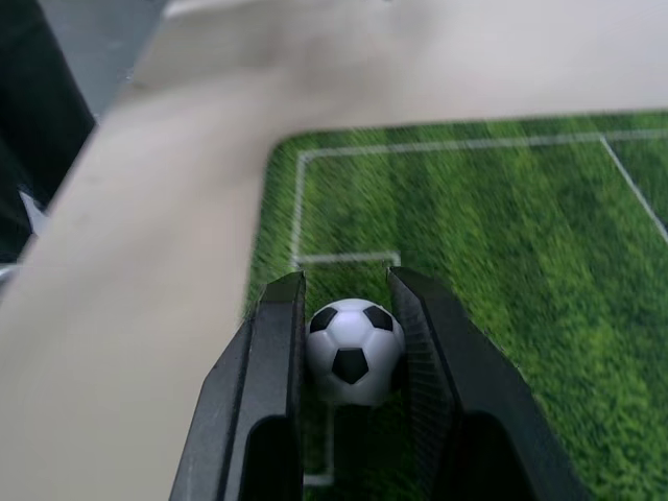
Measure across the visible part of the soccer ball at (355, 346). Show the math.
Real size ~ 2.1 cm
Endpoints: (355, 299), (355, 403)
Size in the image = 403 - 299 = 104 px
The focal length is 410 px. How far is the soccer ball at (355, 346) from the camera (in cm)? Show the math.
Distance = focal length * real size / size in the image = 410 * 2.1 / 104 = 8.3 cm
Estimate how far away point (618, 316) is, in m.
0.100
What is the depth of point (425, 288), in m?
0.083
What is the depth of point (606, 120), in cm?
14.3
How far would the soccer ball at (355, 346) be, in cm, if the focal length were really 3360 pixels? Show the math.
Distance = focal length * real size / size in the image = 3360 * 2.1 / 104 = 67.8 cm
